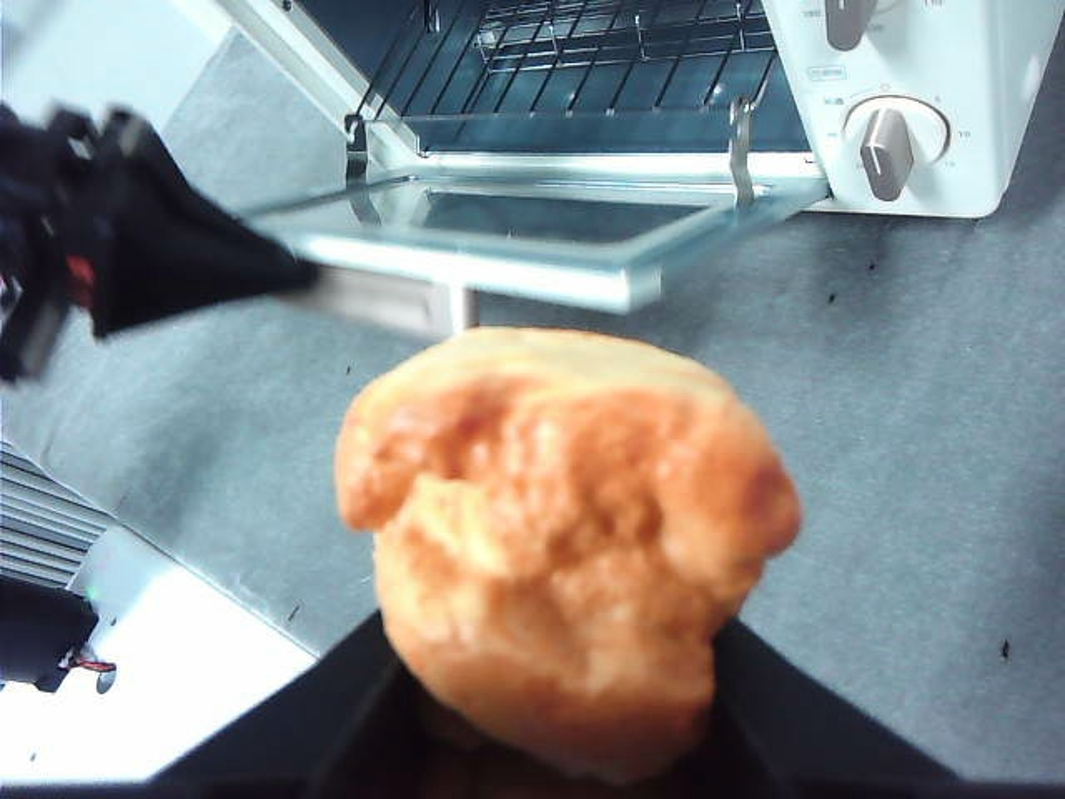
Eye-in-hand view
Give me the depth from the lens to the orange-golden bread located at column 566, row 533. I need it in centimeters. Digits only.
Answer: 7.3
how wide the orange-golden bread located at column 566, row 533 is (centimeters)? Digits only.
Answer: 4.7
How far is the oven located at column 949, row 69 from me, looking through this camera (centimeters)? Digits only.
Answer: 24.5
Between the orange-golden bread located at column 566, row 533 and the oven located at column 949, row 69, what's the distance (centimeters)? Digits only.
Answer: 24.6
